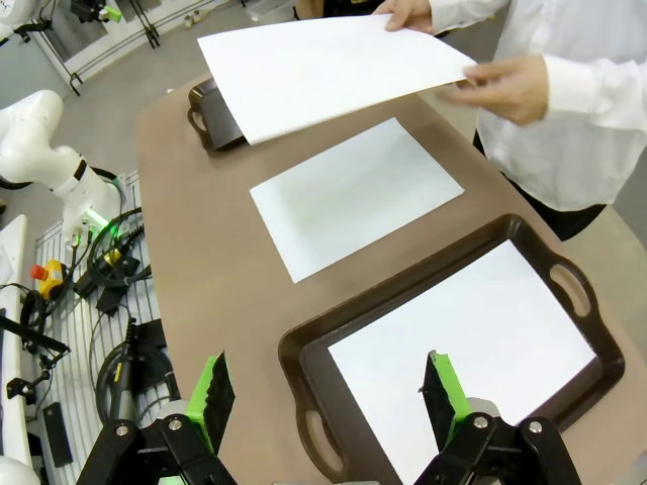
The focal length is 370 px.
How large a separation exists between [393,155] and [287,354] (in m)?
0.37

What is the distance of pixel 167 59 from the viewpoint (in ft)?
9.55

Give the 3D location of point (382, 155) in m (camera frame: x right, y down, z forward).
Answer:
(0.099, -0.168, 0.610)

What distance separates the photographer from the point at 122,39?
10.424ft

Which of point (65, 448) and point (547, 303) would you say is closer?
point (547, 303)

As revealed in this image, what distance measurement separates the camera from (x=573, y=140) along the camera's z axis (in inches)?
18.57

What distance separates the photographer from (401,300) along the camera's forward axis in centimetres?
47.3

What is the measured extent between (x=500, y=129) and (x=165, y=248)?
65.6cm

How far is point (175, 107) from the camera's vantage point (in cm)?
83.3

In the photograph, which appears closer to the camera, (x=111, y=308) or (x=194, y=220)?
(x=194, y=220)

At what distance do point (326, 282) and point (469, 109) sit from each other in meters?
1.73

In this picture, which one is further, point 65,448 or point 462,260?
point 65,448

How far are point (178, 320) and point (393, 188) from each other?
0.40m

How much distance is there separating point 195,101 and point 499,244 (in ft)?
2.44

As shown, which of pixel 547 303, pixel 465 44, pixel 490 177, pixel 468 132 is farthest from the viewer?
pixel 465 44

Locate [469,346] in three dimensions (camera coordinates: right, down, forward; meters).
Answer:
(0.181, 0.117, 0.424)

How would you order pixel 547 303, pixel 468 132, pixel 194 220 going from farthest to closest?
pixel 468 132, pixel 194 220, pixel 547 303

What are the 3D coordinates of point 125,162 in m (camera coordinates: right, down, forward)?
(-1.376, -0.623, 2.208)

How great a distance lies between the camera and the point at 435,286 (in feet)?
1.55

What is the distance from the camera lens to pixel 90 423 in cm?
61.7

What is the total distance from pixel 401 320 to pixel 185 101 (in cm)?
75.9

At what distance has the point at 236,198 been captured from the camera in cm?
63.0

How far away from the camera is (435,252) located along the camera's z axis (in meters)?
0.50
